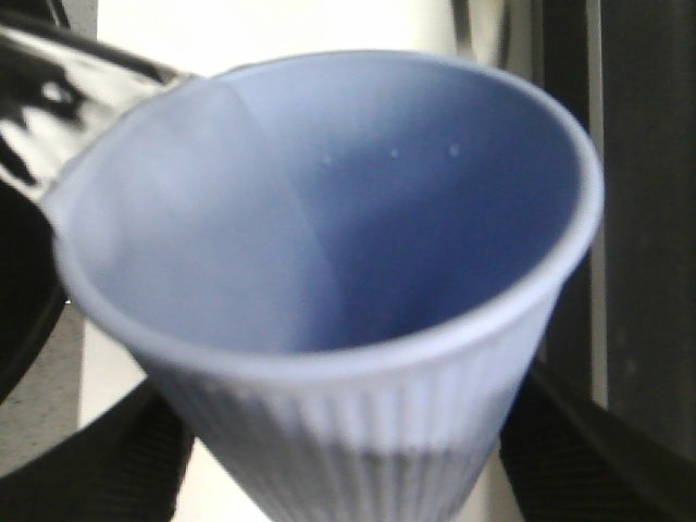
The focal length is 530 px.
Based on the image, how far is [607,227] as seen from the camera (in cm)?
30.1

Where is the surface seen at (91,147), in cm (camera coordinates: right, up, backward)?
(-4.7, 1.8, -9.7)

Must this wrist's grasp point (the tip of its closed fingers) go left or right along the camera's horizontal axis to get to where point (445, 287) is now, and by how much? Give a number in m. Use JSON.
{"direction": "right", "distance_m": 0.022}

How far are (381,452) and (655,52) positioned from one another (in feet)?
1.00

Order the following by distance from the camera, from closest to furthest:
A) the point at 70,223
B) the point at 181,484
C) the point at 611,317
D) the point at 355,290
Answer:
the point at 70,223, the point at 181,484, the point at 355,290, the point at 611,317

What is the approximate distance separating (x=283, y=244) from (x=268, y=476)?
59 millimetres

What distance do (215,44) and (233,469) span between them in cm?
36.6

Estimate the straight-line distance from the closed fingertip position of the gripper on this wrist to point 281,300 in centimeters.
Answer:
3.1

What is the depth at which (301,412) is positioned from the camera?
64 millimetres

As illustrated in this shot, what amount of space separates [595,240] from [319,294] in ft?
0.70

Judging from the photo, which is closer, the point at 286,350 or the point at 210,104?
the point at 210,104

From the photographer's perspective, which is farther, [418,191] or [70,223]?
[418,191]

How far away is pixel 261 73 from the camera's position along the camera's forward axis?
0.11 metres

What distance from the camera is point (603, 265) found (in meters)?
0.30

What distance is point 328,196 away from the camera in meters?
0.13

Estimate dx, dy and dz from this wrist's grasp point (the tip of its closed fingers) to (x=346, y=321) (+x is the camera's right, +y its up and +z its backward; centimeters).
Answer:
(-0.2, 1.2, -3.0)

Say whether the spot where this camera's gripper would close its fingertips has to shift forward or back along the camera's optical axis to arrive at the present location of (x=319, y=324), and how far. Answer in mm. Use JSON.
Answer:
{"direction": "forward", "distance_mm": 26}

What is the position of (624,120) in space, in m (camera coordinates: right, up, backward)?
(0.151, 0.072, -0.297)

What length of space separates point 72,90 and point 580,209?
117 millimetres

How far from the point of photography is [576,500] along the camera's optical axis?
0.08m

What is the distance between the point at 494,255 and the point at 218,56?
340mm

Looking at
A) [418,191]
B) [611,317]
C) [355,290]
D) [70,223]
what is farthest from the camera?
[611,317]

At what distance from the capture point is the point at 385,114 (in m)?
0.12

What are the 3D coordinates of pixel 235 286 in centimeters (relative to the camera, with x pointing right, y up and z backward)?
(-2.7, -0.8, -12.2)

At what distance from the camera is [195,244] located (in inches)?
4.36

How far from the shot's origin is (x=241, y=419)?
6.8cm

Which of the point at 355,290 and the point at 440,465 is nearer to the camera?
the point at 440,465
